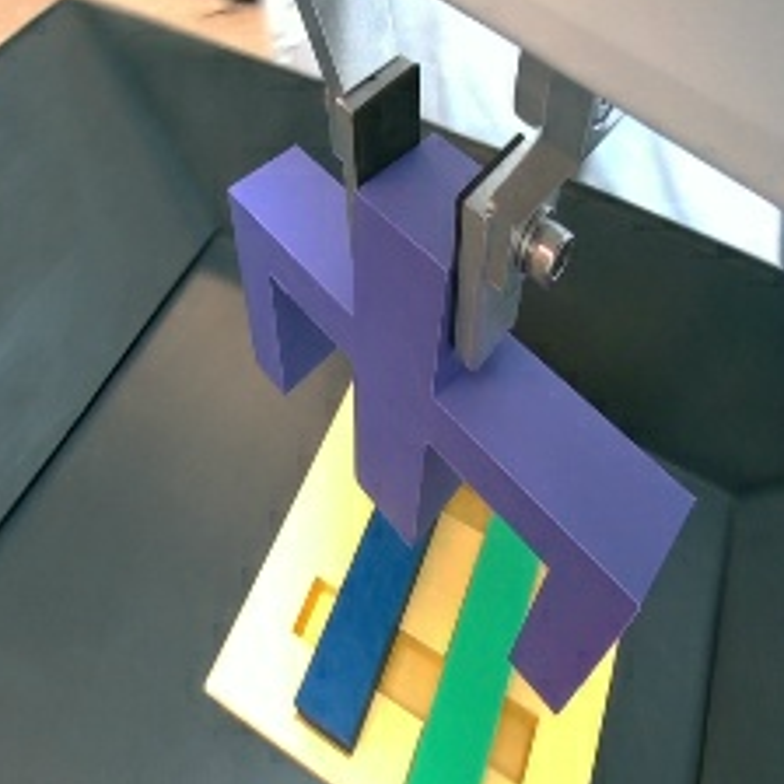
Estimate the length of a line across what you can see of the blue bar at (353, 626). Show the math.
Real size ≈ 3.7 cm
Edge pixels: (329, 618), (388, 639)
Size in the image = sqrt((388 - 329)^2 + (639 - 618)^2) = 63 px
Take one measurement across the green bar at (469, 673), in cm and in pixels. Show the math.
Real size ≈ 3.4 cm
Edge pixels: (447, 667), (504, 682)
Size in the image = sqrt((504 - 447)^2 + (682 - 667)^2) = 59 px
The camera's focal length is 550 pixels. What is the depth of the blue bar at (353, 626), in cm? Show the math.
Distance = focal length * real size / size in the image = 550 * 3.7 / 63 = 32.3 cm
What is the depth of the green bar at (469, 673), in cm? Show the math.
Distance = focal length * real size / size in the image = 550 * 3.4 / 59 = 31.7 cm
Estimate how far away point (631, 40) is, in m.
0.07
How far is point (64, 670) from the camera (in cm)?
39.7
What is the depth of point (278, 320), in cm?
20.1
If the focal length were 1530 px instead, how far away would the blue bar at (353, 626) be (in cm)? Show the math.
Distance = focal length * real size / size in the image = 1530 * 3.7 / 63 = 89.9 cm
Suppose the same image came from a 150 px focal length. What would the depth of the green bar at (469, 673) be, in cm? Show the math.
Distance = focal length * real size / size in the image = 150 * 3.4 / 59 = 8.6 cm
